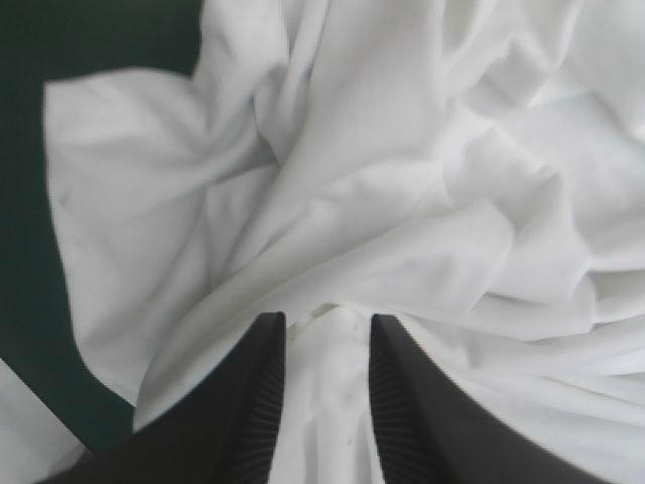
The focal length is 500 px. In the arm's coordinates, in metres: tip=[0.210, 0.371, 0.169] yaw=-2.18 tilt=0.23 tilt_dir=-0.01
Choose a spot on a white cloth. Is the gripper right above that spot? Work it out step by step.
White cloth: pixel (426, 161)
Spot straight below the gripper: (342, 293)
Error right in the picture ~ 0.026 m
Error up in the picture ~ 0.043 m
Picture right, in the arm's axes = (cos(yaw), sin(yaw)) = (cos(-2.18), sin(-2.18)) = (-0.572, -0.820)
Picture up, in the arm's axes = (-sin(yaw), cos(yaw)) = (0.820, -0.572)
Move = error right * picture right + error up * picture up = 0.026 * (-0.572, -0.820) + 0.043 * (0.820, -0.572) = (0.020, -0.046) m
New position = tip + move = (0.210, 0.371) + (0.020, -0.046) = (0.230, 0.325) m
Length of the move = sqrt(0.020**2 + (-0.046)**2) = 0.050 m
Lined up (within 0.02 m)? 0.050 >= 0.02, so no
